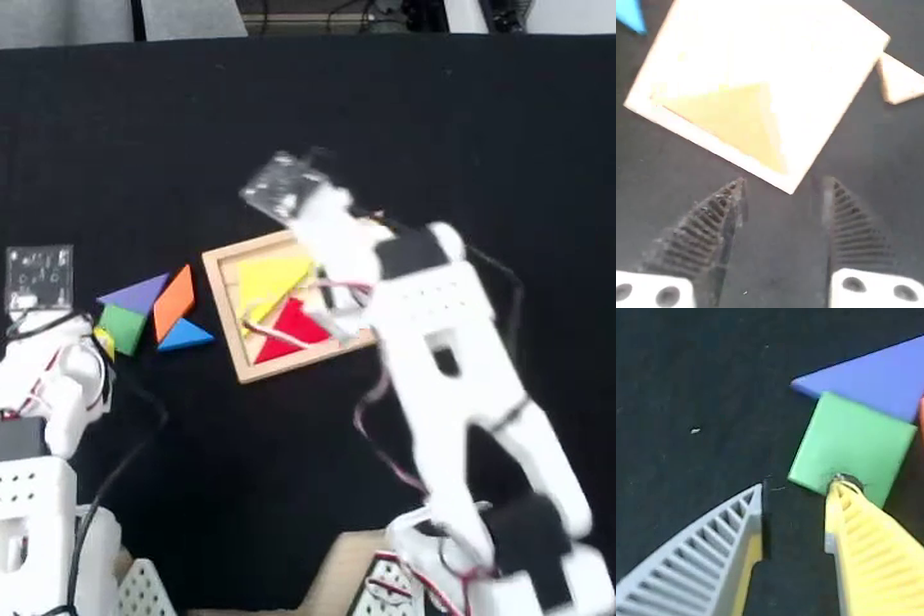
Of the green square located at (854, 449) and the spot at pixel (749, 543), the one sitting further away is the green square located at (854, 449).
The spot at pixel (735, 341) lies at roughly 184mm from the camera.
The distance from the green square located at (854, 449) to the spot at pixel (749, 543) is 60mm.
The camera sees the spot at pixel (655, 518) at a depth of 173mm.
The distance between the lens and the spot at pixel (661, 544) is 171mm.
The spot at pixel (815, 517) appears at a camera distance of 167mm.
